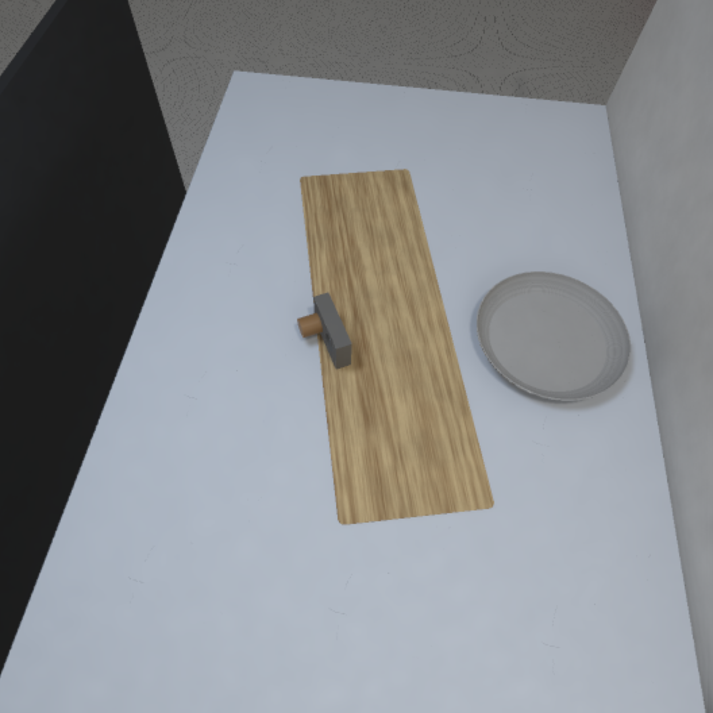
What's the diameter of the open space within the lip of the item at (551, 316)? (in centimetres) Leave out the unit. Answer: 23.1
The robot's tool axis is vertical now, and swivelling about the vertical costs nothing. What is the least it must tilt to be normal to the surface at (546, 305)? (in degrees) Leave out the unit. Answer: 0
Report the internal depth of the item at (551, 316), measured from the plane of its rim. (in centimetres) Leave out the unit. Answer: 2.5
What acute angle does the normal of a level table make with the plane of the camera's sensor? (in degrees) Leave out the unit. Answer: 60
